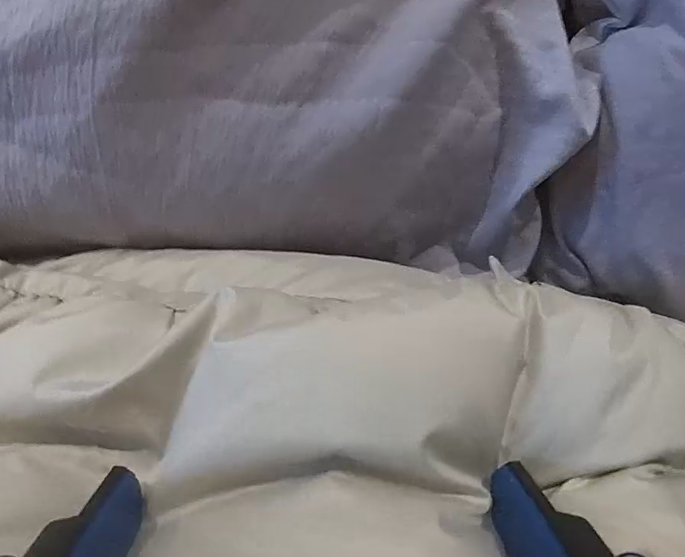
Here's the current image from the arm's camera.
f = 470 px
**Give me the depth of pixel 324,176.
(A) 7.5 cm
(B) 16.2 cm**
(B) 16.2 cm

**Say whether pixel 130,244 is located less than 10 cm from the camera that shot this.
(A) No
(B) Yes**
(A) No

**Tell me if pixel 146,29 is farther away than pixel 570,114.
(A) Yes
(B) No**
(B) No

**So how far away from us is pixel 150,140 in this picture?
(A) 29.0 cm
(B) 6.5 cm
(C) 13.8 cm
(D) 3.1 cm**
(C) 13.8 cm

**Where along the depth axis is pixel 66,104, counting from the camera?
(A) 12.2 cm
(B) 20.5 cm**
(A) 12.2 cm

